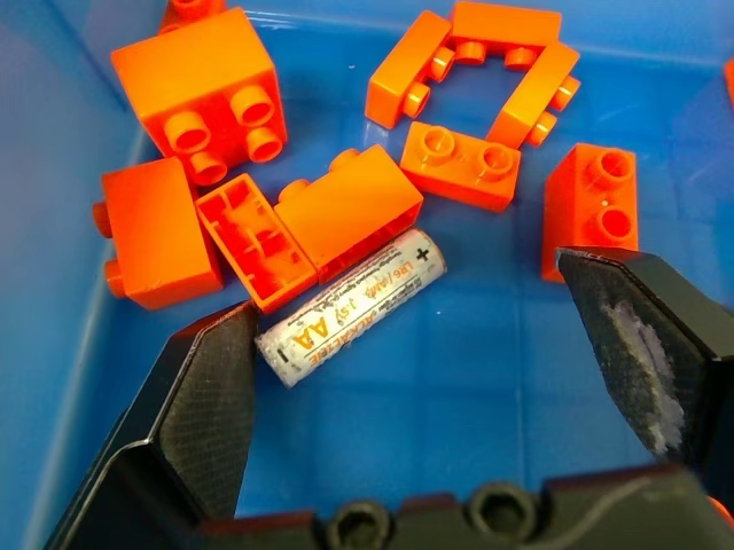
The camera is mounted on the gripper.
Quick check: how far is the silver AA battery at (x=350, y=305) from the point at (x=454, y=123)?
Answer: 7.0 centimeters
From the camera's point of view, which is nearer: the point at (x=299, y=166) or the silver AA battery at (x=350, y=305)?
Answer: the silver AA battery at (x=350, y=305)
Tell me how far into the scene the point at (x=279, y=266) sits, measured from the camera.
Answer: 10.6 centimeters
distance camera the point at (x=257, y=210)
Answer: 10.8 centimeters
Checking: how far is the point at (x=209, y=487) from my camera right now?
Answer: 6.9 centimeters
